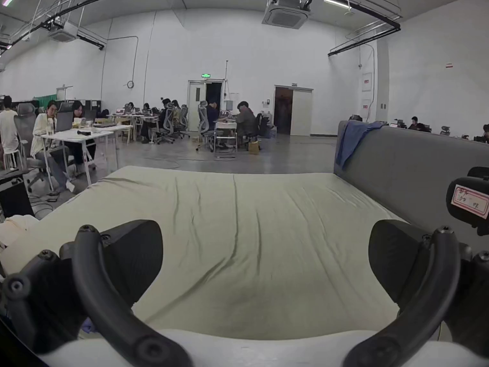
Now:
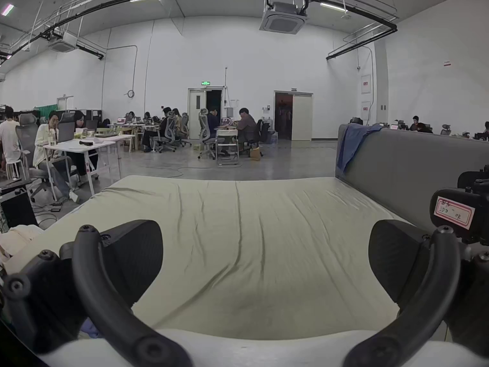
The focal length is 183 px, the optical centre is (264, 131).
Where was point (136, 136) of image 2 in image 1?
[135, 127]
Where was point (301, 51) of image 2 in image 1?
[303, 46]
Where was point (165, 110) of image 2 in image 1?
[164, 101]
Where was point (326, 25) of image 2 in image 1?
[329, 21]
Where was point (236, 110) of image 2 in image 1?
[235, 103]
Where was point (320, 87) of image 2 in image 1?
[321, 83]
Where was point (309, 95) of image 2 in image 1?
[310, 90]
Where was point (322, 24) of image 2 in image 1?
[325, 20]
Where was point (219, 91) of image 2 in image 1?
[219, 84]
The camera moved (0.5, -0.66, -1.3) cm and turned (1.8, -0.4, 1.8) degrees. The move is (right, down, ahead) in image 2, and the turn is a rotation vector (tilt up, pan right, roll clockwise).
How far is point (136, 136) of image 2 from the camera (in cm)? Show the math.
Match in image 1: (135, 127)
Lens distortion: too large to triangulate
Depth: about 454.2 cm
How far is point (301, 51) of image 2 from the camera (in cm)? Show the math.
Match in image 1: (303, 46)
Lens distortion: too large to triangulate
Depth: about 748.8 cm
